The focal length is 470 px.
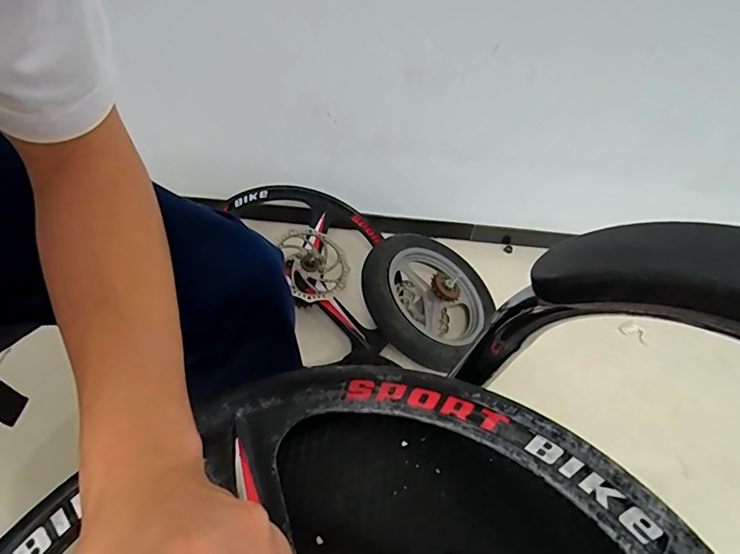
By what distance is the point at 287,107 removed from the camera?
0.957 meters

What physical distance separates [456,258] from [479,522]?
73.1 centimetres

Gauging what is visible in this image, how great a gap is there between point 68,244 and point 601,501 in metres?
0.335

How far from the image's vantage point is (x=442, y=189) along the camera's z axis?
3.360 ft

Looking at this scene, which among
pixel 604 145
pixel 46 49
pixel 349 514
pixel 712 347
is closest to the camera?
pixel 46 49

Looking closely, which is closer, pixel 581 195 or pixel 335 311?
pixel 335 311

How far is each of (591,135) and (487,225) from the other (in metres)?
0.338

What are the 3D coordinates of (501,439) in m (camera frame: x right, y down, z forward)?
(0.081, 0.101, 0.290)

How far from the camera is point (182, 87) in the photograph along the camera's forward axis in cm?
98.7

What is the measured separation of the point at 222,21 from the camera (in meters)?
0.921

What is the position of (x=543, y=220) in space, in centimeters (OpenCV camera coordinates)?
(39.9, -13.1, 107.9)

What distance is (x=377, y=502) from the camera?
29.4cm

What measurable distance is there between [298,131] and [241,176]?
175 millimetres

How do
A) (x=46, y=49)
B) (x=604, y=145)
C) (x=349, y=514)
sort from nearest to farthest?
(x=46, y=49) → (x=349, y=514) → (x=604, y=145)

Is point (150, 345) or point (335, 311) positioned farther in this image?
point (335, 311)

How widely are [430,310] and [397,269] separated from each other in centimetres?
10.8

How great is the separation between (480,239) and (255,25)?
0.675 meters

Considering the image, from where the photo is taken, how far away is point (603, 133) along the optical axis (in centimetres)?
83.1

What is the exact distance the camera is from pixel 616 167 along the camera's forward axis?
915mm

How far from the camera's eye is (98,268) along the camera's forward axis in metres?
0.263

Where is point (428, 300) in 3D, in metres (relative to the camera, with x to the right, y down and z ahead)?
(0.112, 0.045, 0.899)

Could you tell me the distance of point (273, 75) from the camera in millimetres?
936

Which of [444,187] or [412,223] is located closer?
[444,187]
